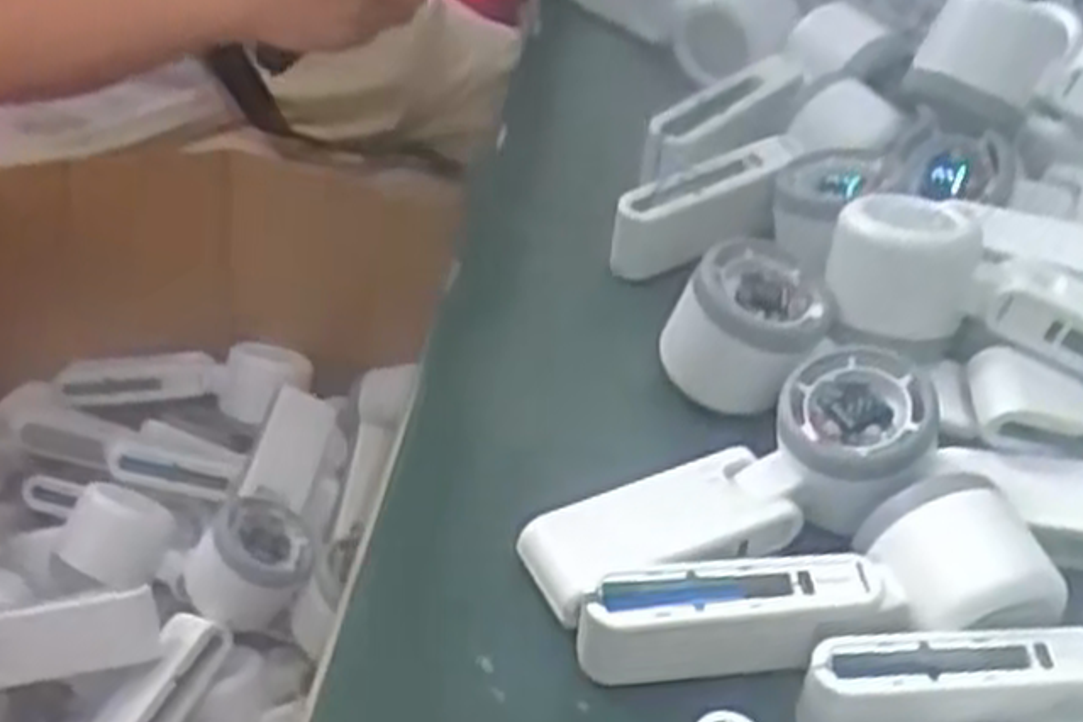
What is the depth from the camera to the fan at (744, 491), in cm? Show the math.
Opposite edges: (548, 607), (932, 382)
True span parallel to the image plane ≈ 16.7 cm
Span in pixels = √((932 - 548)² + (607 - 382)²) = 445 px
Focal length ≈ 1340 px
Depth = focal length × true span / span in pixels = 1340 × 16.7 / 445 = 50.3 cm
